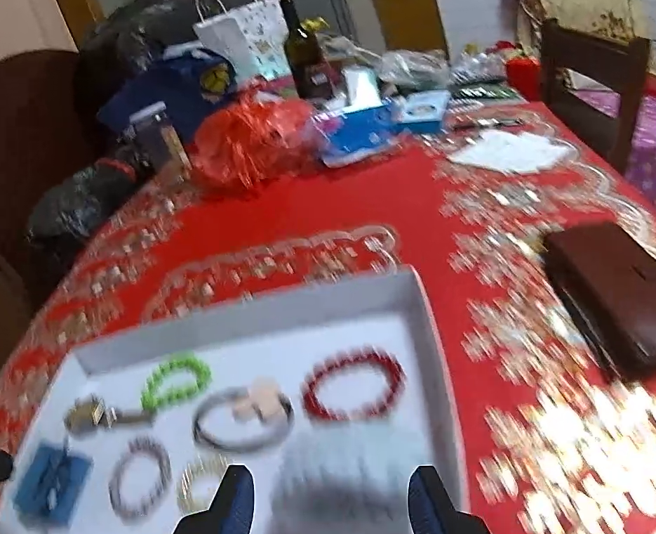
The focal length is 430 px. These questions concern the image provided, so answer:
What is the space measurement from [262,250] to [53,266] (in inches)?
25.14

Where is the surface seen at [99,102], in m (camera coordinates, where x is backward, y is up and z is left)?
(-1.251, 0.597, 0.746)

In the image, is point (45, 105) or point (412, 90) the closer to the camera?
point (412, 90)

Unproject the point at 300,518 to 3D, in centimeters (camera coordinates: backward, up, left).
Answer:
(-18.6, -12.2, 1.4)

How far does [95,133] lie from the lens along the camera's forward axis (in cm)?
132.7

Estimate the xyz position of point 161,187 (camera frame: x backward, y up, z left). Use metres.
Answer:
(-0.828, 0.174, 0.332)

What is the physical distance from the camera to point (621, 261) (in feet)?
0.95

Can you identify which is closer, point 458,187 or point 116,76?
point 458,187

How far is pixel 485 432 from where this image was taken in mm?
227

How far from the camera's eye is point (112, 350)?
0.37 meters

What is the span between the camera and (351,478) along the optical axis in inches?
6.92

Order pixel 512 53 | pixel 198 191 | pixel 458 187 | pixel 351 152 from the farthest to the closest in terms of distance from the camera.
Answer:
pixel 512 53 → pixel 198 191 → pixel 351 152 → pixel 458 187

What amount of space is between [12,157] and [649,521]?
4.718 feet

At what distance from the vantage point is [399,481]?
175 millimetres

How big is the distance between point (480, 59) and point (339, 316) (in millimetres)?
918

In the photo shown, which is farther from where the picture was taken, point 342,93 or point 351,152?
point 342,93

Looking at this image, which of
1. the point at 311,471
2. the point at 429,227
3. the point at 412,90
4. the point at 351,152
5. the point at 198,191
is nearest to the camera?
the point at 311,471

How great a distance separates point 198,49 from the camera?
2.482 ft

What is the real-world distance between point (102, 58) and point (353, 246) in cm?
120.9

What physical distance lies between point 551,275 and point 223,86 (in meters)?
0.75

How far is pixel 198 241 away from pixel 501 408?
1.476ft

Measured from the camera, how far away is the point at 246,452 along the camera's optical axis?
0.26 m

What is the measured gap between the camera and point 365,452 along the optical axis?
0.18m
